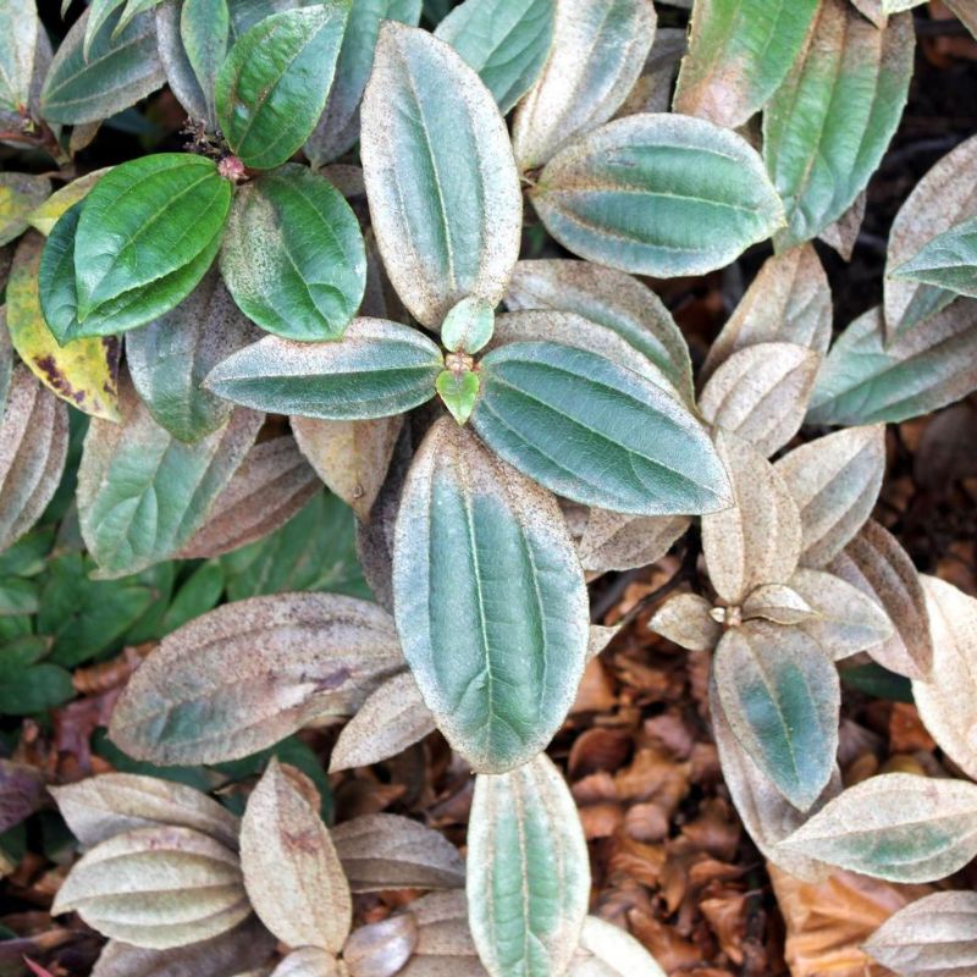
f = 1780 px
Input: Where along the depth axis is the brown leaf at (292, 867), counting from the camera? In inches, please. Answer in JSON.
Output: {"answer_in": 24}
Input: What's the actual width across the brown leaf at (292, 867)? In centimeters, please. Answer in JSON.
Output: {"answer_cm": 3}
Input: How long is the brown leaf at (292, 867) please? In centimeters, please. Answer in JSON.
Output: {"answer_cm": 6}
